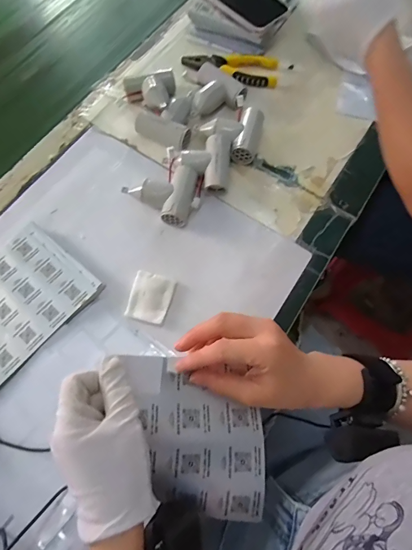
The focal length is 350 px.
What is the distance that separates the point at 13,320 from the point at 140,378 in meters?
0.212

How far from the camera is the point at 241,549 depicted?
0.425 m

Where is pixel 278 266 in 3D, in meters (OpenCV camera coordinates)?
(0.094, -0.011, 0.453)

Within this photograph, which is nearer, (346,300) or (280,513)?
(280,513)

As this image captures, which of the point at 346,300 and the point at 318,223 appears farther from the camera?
the point at 346,300

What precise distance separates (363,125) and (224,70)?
8.98 inches

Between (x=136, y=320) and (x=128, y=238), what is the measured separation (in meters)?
0.113

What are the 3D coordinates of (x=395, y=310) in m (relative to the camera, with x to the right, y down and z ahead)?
(0.659, 0.124, 1.209)

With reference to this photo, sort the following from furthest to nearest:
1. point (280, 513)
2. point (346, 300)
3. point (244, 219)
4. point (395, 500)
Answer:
point (346, 300) → point (244, 219) → point (280, 513) → point (395, 500)

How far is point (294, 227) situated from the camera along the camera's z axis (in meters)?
0.471

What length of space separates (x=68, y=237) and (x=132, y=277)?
10.2 centimetres

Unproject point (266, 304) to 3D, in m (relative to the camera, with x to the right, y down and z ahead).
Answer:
(0.076, 0.037, 0.434)

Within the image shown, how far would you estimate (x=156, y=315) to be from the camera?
420mm

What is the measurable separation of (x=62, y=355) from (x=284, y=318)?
26.3 cm

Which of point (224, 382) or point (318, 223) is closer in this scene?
point (224, 382)

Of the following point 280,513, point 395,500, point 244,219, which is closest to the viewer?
point 395,500

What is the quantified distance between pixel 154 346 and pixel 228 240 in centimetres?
16.7

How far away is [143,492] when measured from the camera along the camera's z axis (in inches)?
9.49

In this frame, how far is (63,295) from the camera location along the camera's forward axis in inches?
16.41

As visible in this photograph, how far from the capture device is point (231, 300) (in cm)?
43.8

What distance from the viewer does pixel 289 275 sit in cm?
44.7

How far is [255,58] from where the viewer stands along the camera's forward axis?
22.04 inches

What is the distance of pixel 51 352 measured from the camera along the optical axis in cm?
39.5
